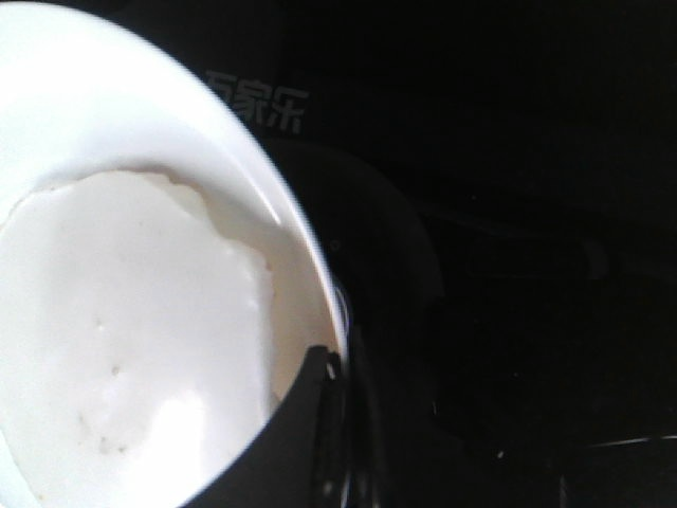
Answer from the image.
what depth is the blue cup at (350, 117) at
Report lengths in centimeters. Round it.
I can't spot any blue cup.
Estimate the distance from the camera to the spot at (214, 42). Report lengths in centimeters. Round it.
20 cm
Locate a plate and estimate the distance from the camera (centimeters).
(116, 86), 12 cm
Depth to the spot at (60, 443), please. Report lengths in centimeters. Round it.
14 cm
